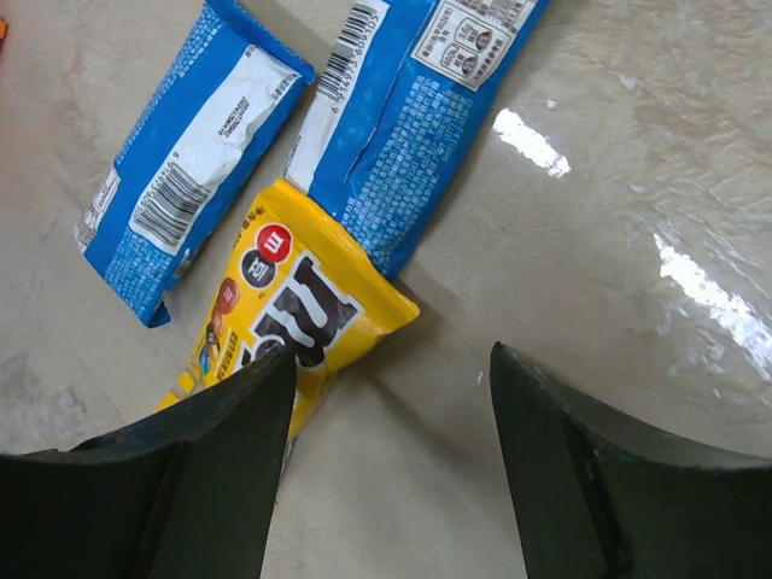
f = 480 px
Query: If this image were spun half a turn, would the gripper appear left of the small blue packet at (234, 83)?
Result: yes
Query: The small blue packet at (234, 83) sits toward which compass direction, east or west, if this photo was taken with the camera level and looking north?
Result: west
